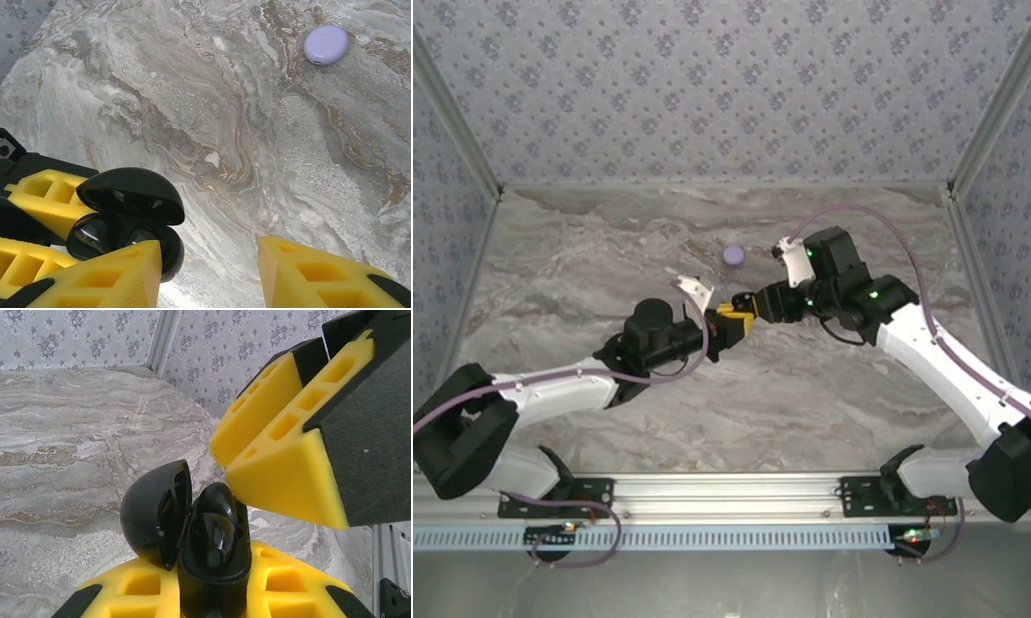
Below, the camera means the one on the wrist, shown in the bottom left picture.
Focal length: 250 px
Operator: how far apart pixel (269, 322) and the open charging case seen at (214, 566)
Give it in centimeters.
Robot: about 65.0 cm
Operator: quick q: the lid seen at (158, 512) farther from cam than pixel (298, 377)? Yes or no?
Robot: no
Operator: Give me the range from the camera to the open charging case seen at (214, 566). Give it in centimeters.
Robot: about 6.3 cm
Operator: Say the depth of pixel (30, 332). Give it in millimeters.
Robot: about 469 mm
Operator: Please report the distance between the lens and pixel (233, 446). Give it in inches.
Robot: about 5.2 in
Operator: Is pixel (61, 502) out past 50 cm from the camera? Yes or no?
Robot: no
